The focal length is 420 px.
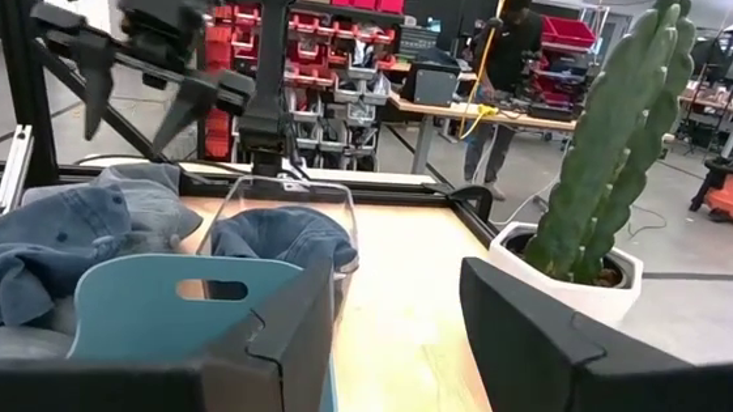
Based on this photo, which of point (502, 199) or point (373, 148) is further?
point (502, 199)

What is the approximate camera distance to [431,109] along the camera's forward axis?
7.927 ft

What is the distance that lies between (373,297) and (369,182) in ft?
1.23

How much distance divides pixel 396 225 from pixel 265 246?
359 millimetres

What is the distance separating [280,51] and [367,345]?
0.48 metres

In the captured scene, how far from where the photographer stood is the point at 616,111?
35.2cm

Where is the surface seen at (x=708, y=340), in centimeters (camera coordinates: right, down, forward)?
(168.2, 66.2, 211.5)

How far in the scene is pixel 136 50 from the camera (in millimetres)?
357

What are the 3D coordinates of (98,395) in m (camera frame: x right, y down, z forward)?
(-0.022, 0.016, 0.034)

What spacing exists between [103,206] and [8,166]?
334 mm

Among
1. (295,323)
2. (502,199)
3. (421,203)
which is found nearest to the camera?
(295,323)

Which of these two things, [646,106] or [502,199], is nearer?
[646,106]

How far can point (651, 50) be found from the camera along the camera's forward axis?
338 mm

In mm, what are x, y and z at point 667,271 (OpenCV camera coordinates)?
(1896, 412, 2704)

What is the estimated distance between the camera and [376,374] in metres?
0.43

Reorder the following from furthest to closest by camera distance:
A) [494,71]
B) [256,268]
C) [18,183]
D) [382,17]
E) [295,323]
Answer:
[494,71] → [382,17] → [18,183] → [256,268] → [295,323]

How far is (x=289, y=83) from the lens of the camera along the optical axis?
230.1 centimetres

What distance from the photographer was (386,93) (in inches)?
92.03

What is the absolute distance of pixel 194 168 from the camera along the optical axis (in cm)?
87.5

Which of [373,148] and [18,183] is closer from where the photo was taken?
[18,183]

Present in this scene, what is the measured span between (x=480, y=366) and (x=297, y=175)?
2.406 feet

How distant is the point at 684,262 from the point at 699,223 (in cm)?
99.6

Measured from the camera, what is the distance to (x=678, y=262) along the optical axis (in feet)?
9.33
